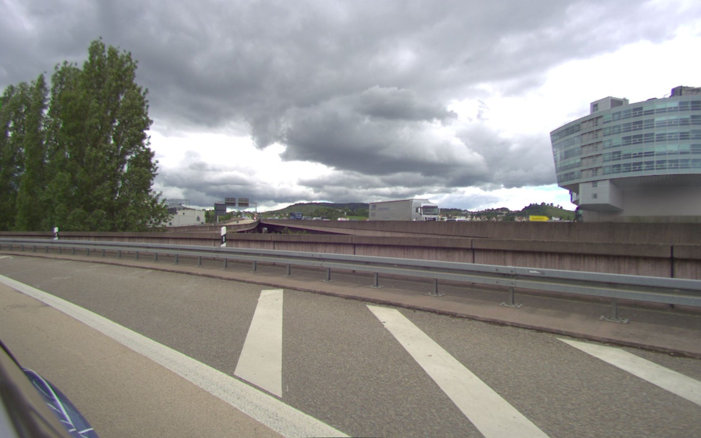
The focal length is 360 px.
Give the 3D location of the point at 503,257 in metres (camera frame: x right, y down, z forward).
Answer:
(2.93, 0.71, 6.74)

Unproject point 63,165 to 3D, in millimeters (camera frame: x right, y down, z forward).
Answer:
(-23345, -4205, 30208)

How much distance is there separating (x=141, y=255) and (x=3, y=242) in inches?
411

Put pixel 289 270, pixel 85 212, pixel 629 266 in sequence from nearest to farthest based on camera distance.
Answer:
pixel 629 266
pixel 289 270
pixel 85 212

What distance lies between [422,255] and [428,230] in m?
18.4

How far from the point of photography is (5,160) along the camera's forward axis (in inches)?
1493

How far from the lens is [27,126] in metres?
35.2

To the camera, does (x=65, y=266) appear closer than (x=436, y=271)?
No

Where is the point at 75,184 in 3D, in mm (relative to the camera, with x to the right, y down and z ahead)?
(-22657, -2692, 30630)

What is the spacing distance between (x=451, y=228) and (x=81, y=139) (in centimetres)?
3058

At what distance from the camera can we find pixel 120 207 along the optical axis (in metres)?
30.6

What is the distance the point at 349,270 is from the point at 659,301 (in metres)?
4.72

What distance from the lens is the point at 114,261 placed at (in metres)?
13.7

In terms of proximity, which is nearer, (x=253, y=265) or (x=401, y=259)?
(x=401, y=259)

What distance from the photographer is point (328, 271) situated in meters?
9.52

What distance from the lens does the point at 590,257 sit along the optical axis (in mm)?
5860

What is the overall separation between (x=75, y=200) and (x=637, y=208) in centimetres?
4750

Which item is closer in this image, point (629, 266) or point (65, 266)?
point (629, 266)

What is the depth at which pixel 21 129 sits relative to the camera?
4024cm

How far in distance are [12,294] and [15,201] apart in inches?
1619

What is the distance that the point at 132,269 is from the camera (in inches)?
465

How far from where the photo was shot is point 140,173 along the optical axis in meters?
31.8

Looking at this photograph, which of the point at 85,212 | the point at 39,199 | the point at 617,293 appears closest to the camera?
the point at 617,293
